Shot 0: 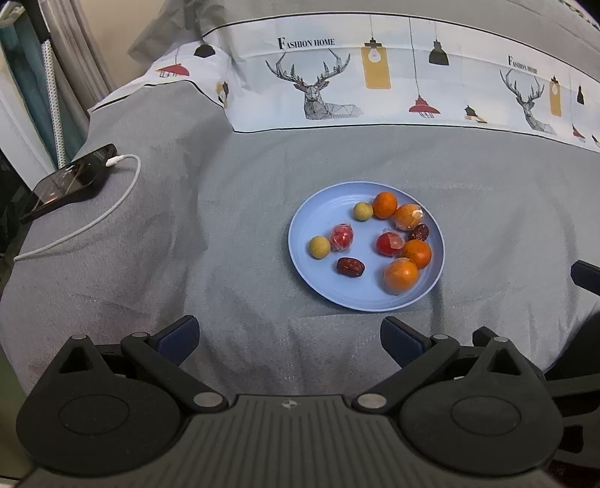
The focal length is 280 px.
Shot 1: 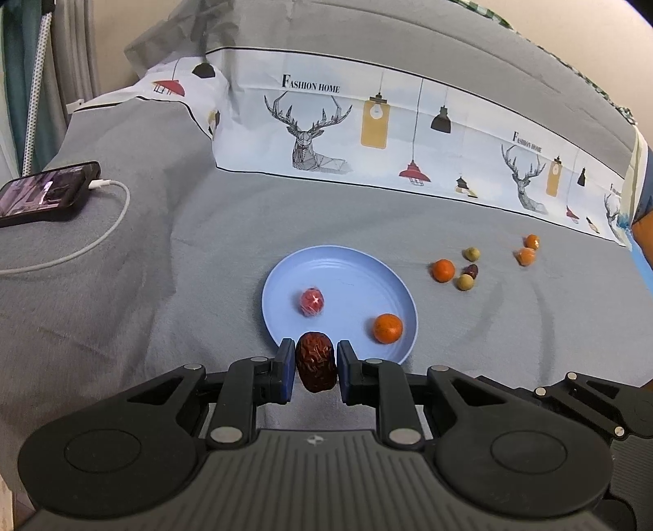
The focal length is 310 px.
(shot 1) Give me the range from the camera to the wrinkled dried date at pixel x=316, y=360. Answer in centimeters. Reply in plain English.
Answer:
About 13.0 cm.
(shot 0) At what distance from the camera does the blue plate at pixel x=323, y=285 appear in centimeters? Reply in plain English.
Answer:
Approximately 31.6 cm.
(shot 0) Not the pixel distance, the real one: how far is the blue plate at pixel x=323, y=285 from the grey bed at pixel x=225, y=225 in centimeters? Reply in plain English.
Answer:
Roughly 16.5 cm in a straight line.
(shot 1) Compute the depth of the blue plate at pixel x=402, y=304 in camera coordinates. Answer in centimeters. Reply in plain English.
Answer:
Looks like 39.3 cm.
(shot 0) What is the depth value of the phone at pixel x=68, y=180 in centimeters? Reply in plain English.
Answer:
Maybe 23.1 cm.
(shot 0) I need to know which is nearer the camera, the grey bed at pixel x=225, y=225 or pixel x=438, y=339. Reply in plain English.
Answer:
Pixel x=438, y=339.
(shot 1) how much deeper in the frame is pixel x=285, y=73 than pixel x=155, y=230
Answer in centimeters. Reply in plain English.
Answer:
Pixel x=285, y=73 sits 22.5 cm further back.
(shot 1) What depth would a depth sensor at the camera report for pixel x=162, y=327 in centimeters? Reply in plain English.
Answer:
Roughly 31.5 cm from the viewpoint.
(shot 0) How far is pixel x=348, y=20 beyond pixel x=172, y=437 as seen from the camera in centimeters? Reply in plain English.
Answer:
Close to 41.0 cm.
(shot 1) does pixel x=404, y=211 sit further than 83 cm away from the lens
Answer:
No.
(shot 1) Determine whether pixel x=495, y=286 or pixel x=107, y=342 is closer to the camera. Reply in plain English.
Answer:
Pixel x=107, y=342 is closest.
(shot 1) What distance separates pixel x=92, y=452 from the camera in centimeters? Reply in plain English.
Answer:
Roughly 4.2 cm.
